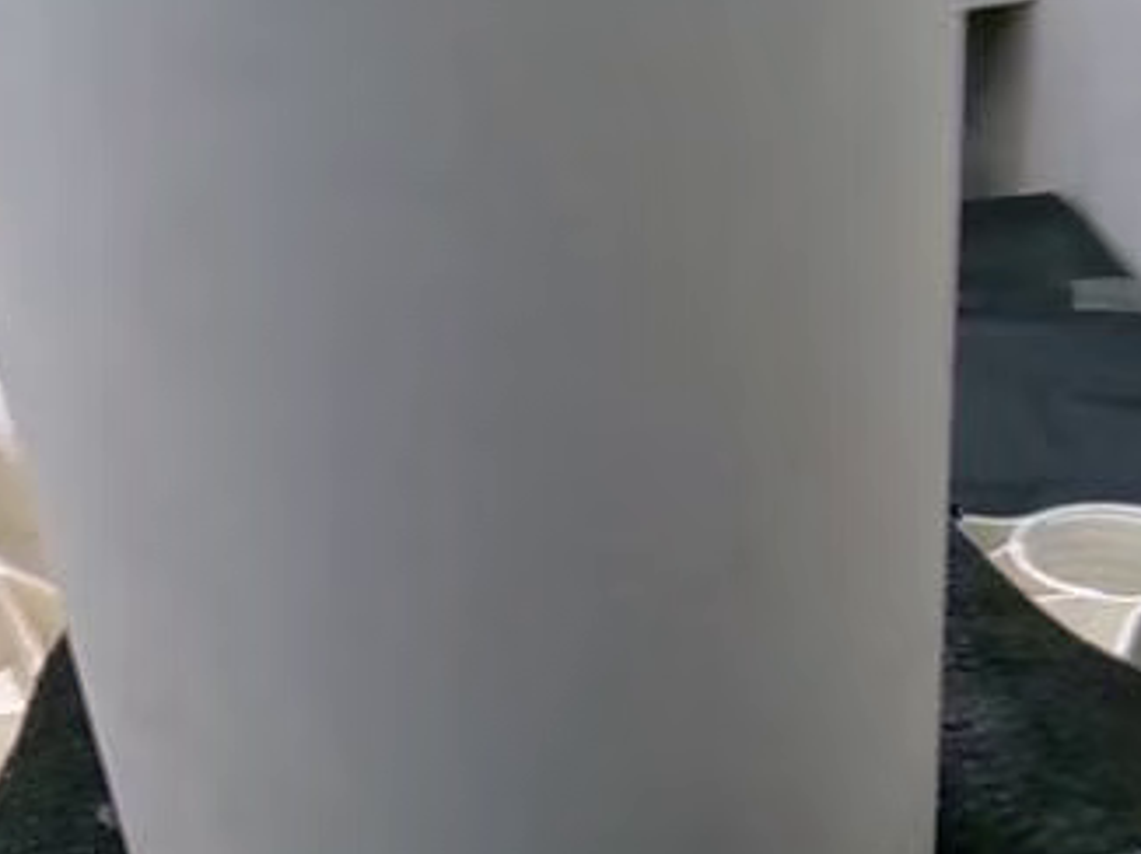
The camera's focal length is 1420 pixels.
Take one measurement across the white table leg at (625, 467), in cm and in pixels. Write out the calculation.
Actual size ≈ 4.1 cm
Edge pixels: (33, 467), (946, 467)
Size in the image = 946 - 33 = 913 px
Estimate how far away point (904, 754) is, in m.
0.061
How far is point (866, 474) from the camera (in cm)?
6.1
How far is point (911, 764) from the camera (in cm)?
6.1
